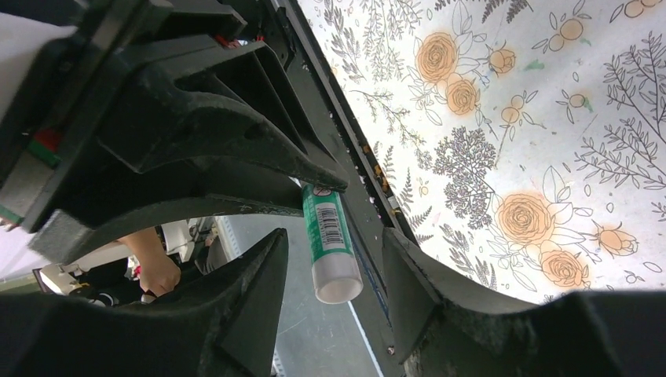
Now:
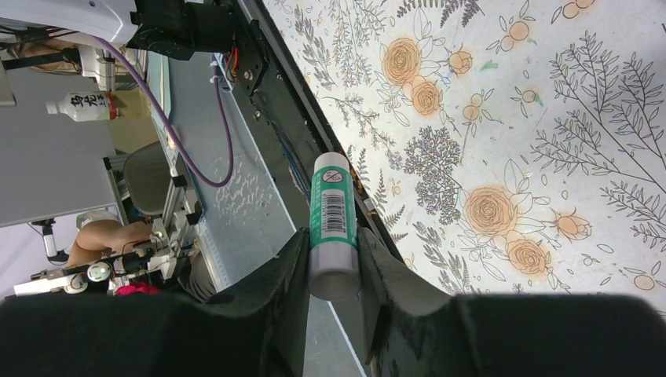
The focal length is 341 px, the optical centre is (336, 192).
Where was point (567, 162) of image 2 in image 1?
[615, 174]
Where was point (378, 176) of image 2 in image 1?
[405, 174]
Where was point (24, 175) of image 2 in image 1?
hidden
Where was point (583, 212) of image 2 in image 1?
[630, 227]
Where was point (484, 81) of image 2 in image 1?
[528, 82]
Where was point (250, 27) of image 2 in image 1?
[276, 14]
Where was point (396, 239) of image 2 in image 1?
[420, 240]
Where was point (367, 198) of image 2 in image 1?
[391, 196]
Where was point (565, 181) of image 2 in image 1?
[612, 193]
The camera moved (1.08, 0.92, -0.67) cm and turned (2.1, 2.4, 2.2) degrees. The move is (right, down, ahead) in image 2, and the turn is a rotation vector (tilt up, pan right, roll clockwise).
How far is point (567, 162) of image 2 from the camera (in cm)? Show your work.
Same point in image 1: (615, 174)
Lens distortion: small
With the camera's turn undone = (615, 174) rotated by (-2.1, -2.4, -2.2) degrees = (591, 177)
Disparity in x = 591 - 567 = 24 px
Pixels from centre = 591 - 336 = 255 px
Depth = (focal length × move right - pixels from centre × move ahead) / disparity = (341 × 1.08 - 255 × (-0.67)) / 24 = (368.28 - (-170.85)) / 24 = 539.13 / 24 = 22.5 cm
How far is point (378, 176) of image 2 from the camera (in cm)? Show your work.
Same point in image 1: (405, 174)
Lens distortion: small
With the camera's turn undone = (405, 174) rotated by (-2.1, -2.4, -2.2) degrees = (390, 184)
Disparity in x = 390 - 378 = 12 px
Pixels from centre = 390 - 336 = 54 px
Depth = (focal length × move right - pixels from centre × move ahead) / disparity = (341 × 1.08 - 54 × (-0.67)) / 12 = (368.28 - (-36.18)) / 12 = 404.46 / 12 = 33.7 cm
